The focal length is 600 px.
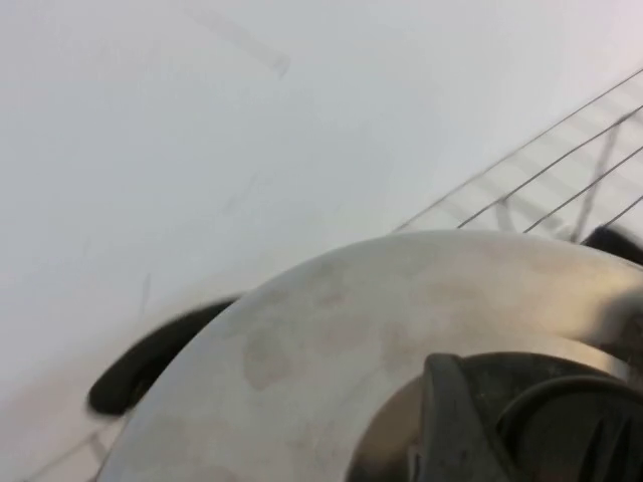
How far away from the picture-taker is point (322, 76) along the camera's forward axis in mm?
406

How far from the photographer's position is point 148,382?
0.28 metres

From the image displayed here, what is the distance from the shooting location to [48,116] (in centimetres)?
30.7

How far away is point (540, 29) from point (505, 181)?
0.503ft

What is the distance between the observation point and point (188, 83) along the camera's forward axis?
0.35 metres

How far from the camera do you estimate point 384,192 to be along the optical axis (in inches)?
20.52

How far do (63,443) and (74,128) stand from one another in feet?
0.78

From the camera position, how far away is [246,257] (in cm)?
45.7

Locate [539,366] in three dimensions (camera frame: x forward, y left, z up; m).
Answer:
(0.106, -0.038, -0.020)

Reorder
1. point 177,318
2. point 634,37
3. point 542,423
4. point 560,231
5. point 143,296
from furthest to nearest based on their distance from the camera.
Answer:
point 634,37 → point 560,231 → point 143,296 → point 177,318 → point 542,423

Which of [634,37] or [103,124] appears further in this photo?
[634,37]

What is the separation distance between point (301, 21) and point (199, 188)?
12.2cm

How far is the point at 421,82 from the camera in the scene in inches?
18.59

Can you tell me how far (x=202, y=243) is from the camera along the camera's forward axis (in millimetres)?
420

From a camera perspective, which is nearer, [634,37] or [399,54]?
[399,54]

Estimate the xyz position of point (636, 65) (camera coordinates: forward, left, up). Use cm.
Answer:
(69.0, -36.0, 20.8)

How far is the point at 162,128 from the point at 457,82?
262 millimetres

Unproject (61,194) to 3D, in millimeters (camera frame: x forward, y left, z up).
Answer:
(334, 140, 30)

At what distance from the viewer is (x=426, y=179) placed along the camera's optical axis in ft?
1.81

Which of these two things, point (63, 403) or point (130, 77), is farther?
point (63, 403)

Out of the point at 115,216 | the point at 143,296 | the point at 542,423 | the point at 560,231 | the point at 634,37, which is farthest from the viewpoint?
the point at 634,37

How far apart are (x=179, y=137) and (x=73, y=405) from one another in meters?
0.20

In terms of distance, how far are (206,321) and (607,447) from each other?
0.796 feet
